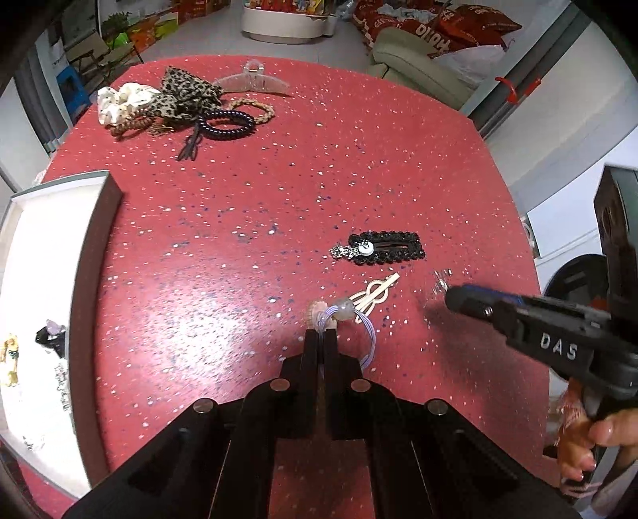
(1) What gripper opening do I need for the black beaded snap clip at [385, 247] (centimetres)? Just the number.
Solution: 2.9
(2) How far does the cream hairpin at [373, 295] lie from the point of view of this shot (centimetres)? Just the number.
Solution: 20.1
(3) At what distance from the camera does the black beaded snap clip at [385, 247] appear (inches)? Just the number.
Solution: 8.6
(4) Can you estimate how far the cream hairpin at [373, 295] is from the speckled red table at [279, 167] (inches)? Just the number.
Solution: 5.9
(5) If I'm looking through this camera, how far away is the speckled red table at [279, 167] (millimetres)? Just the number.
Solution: 224
